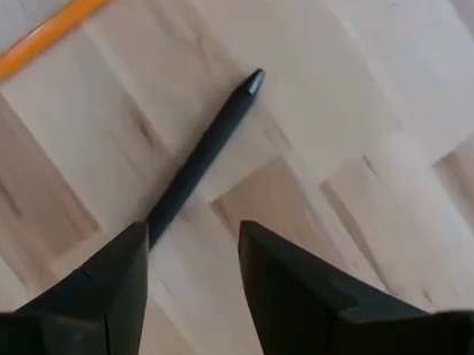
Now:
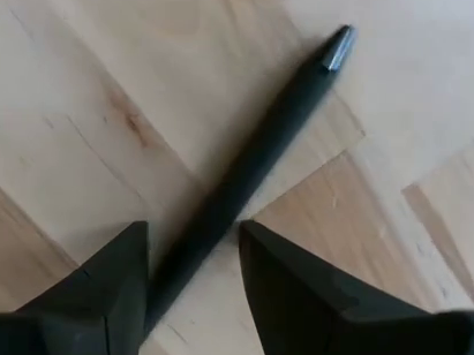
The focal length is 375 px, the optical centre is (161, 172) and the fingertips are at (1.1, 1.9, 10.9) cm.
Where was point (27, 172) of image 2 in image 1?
[74, 157]
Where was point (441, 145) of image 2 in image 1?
[339, 155]
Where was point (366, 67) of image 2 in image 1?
[280, 97]
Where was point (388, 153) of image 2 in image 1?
[306, 158]
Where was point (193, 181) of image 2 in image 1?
[173, 161]
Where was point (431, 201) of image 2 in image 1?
[338, 194]
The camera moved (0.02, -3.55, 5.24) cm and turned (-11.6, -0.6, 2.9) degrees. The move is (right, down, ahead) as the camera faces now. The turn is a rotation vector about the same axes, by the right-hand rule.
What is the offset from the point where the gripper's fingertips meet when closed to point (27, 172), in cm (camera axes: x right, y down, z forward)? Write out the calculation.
Match in image 1: (74, 157)
Lens distortion: small
Corrected for the turn = (74, 157) rotated by (11.6, 0.6, -2.9) degrees = (73, 84)
Disparity in y = 84 − 172 = -88 px
Pixels from centre = 84 − 172 = -88 px
Depth = (focal length × move down − pixels from centre × move ahead) ÷ disparity = (375 × (-3.55) − (-88) × 5.24) ÷ (-88) = (-1331.25 − (-461.12)) ÷ (-88) = -870.13 ÷ (-88) = 9.9 cm
Right of the camera = (x − centre x) × depth ÷ focal length = (27 − 161) × 9.9 ÷ 375 = -3.5 cm
Down from the camera = (y − centre y) × depth ÷ focal length = (172 − 172) × 9.9 ÷ 375 = 0.0 cm
Offset = (right, down, depth) − fingertips = (-3.5, 0.0, 9.9) − (1.1, 1.9, 10.9) = (-4.6, -1.9, -1.0) cm
Between the fingers? no
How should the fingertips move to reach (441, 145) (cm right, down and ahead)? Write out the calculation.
Match in image 1: (339, 155)
Lens distortion: small
Corrected for the turn = (339, 155) rotated by (11.6, 0.6, -2.9) degrees = (347, 67)
Disparity in x = 347 − 441 = -94 px
Pixels from centre = 347 − 161 = 186 px
Depth = (focal length × move right − pixels from centre × move ahead) ÷ disparity = (375 × 0.02 − 186 × 5.24) ÷ (-94) = (7.5 − 974.64) ÷ (-94) = -967.14 ÷ (-94) = 10.3 cm
Right of the camera = (x − centre x) × depth ÷ focal length = (441 − 161) × 10.3 ÷ 375 = 7.7 cm
Down from the camera = (y − centre y) × depth ÷ focal length = (145 − 172) × 10.3 ÷ 375 = -0.7 cm
Offset = (right, down, depth) − fingertips = (7.7, -0.7, 10.3) − (1.1, 1.9, 10.9) = (6.6, -2.6, -0.6) cm
Between the fingers? no
